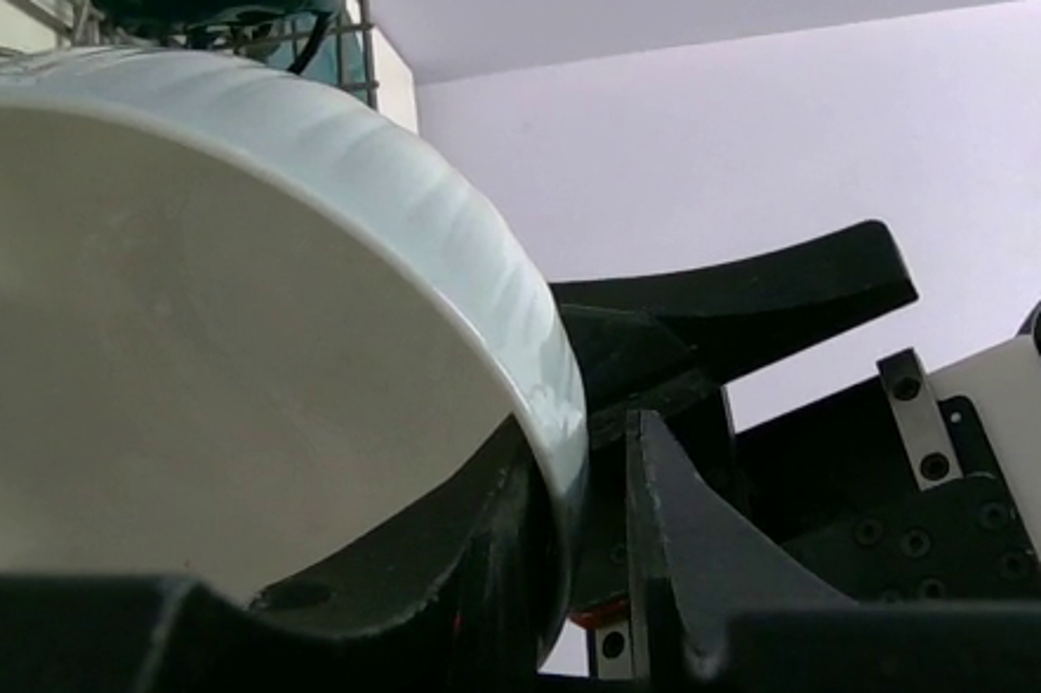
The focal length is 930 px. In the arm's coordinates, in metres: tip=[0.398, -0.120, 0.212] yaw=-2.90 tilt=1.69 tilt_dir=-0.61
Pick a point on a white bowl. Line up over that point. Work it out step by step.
White bowl: pixel (201, 319)
Going straight down, the gripper lands at: (118, 503)
Offset right in the picture ≈ -0.027 m (as if seen from straight overhead; perspective puts the point's pixel right of the landing spot)
Offset up in the picture ≈ 0.004 m
Picture right, in the arm's axes = (cos(yaw), sin(yaw)) = (cos(-2.90), sin(-2.90)) = (-0.971, -0.239)
Picture up, in the arm's axes = (-sin(yaw), cos(yaw)) = (0.239, -0.971)
Move = offset right × picture right + offset up × picture up = -0.027 × (-0.971, -0.239) + 0.004 × (0.239, -0.971) = (0.027, 0.003) m
New position = tip + move = (0.398, -0.120) + (0.027, 0.003) = (0.425, -0.117) m
Length of the move = √(0.027² + 0.003²) = 0.027 m
Lined up already (within 0.02 m)? 0.027 ≥ 0.02, so no
